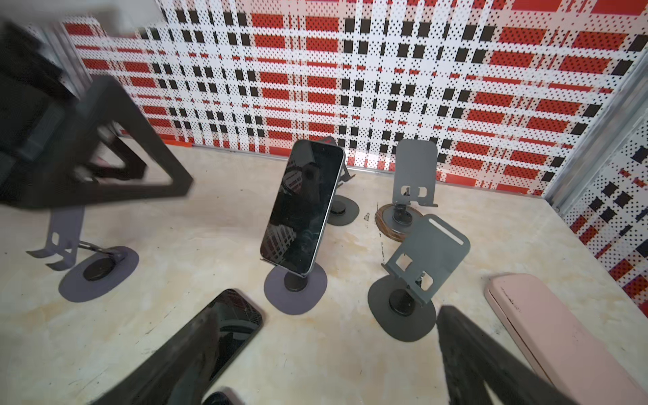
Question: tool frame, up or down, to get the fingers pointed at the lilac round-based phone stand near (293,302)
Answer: Down

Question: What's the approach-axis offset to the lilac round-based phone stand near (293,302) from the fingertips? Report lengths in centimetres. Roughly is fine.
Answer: 14 centimetres

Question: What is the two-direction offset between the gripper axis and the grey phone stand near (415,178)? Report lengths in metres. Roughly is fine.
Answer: Right: 0.14 metres, then down: 0.05 metres

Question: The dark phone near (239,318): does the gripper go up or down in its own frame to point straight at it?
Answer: Down

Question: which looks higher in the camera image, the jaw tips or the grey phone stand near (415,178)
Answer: The grey phone stand near (415,178)

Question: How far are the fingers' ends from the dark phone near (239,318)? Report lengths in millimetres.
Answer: 222 millimetres

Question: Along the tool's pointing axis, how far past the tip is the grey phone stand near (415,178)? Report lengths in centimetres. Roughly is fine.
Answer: 28 centimetres

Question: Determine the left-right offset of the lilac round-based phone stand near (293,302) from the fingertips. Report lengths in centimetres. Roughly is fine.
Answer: Left: 4 centimetres

